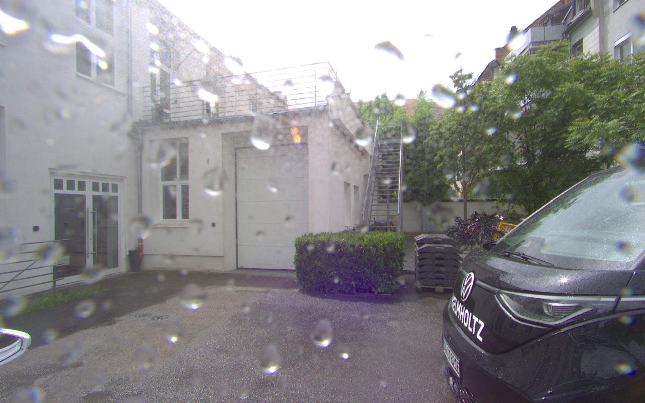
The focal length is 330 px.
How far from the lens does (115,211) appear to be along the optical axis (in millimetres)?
9676

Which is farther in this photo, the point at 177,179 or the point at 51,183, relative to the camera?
the point at 177,179

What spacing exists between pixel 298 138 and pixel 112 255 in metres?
6.35

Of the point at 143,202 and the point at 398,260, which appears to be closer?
the point at 398,260

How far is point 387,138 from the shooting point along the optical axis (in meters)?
19.0

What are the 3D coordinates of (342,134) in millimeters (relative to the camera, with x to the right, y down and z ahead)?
(562, -2031, 9583)

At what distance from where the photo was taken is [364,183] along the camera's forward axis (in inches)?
540

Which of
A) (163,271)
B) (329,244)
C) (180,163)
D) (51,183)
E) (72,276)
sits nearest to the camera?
(329,244)

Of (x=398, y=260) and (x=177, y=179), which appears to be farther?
(x=177, y=179)

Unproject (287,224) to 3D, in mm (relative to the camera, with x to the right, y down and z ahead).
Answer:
(-989, 452, 9151)

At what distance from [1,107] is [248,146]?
514cm

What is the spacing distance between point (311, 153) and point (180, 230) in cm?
431

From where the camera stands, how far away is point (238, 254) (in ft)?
31.1

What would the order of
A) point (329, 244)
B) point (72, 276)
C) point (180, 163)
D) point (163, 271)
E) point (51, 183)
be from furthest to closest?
point (180, 163) > point (163, 271) > point (72, 276) > point (51, 183) > point (329, 244)

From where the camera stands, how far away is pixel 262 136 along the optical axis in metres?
9.25

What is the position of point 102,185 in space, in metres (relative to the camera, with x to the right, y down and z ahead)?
(-5.80, -0.56, 8.67)

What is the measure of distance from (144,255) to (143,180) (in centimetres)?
209

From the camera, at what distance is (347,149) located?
10241 mm

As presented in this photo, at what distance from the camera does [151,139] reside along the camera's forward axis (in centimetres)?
951

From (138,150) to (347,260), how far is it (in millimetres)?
7339

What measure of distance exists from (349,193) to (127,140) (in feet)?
22.1

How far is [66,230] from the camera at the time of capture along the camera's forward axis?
10449mm

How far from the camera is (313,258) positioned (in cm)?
634
